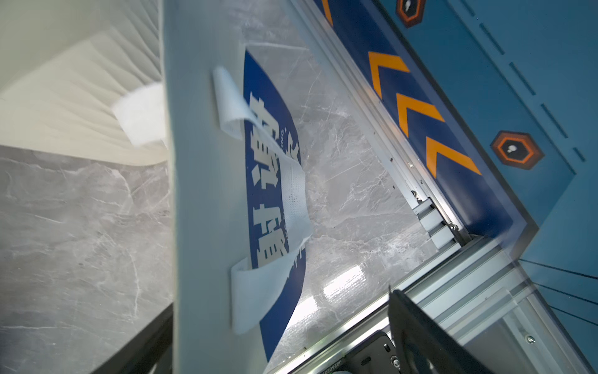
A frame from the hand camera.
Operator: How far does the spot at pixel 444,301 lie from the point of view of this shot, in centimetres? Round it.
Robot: 32 centimetres
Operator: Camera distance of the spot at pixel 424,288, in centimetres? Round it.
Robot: 32 centimetres
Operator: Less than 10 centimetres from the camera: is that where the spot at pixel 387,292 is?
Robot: no
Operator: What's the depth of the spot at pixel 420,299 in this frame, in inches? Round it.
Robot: 12 inches
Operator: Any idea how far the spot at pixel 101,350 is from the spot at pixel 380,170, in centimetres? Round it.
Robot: 50 centimetres
